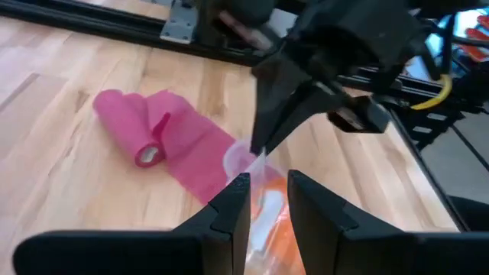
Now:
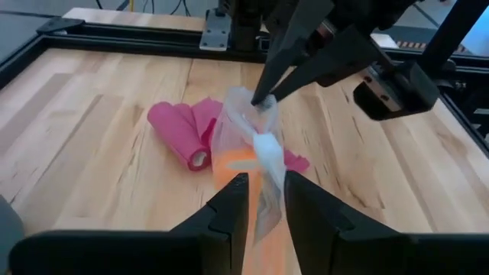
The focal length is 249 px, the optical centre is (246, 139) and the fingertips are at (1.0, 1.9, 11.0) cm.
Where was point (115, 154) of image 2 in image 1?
[49, 143]
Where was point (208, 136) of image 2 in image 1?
[161, 131]
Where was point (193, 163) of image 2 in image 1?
[142, 158]
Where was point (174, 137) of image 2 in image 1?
[122, 128]
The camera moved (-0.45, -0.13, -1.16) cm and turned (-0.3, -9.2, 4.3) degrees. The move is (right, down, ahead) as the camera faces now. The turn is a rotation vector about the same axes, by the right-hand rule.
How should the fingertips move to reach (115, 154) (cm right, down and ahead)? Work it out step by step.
In image 1: (49, 143)
Lens distortion: small
Corrected for the turn = (49, 143) rotated by (0.3, 9.2, -4.3) degrees = (108, 153)
Parallax in x = 108 - 115 = -7 px, too small to triangulate
Depth by eye ≈ 30.8 cm
Right of the camera ≈ -16.4 cm
Down from the camera ≈ 1.9 cm
From the fingertips = (right, down, depth) - fingertips = (-16.4, 1.9, 30.8) - (1.0, 1.9, 11.0) = (-17.4, 0.0, 19.8) cm
Is that point where the fingertips would close? no
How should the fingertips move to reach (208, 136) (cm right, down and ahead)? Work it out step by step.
In image 1: (161, 131)
Lens distortion: small
Corrected for the turn = (161, 131) rotated by (0.3, 9.2, -4.3) degrees = (203, 135)
Parallax in x = 203 - 208 = -5 px, too small to triangulate
Depth by eye ≈ 28.5 cm
Right of the camera = (x - centre x) * depth / focal length = (208 - 246) * 28.5 / 249 = -4.3 cm
Down from the camera = (y - centre y) * depth / focal length = (136 - 139) * 28.5 / 249 = -0.3 cm
From the fingertips = (right, down, depth) - fingertips = (-4.3, -0.3, 28.5) - (1.0, 1.9, 11.0) = (-5.3, -2.2, 17.5) cm
Is that point where the fingertips would close? no
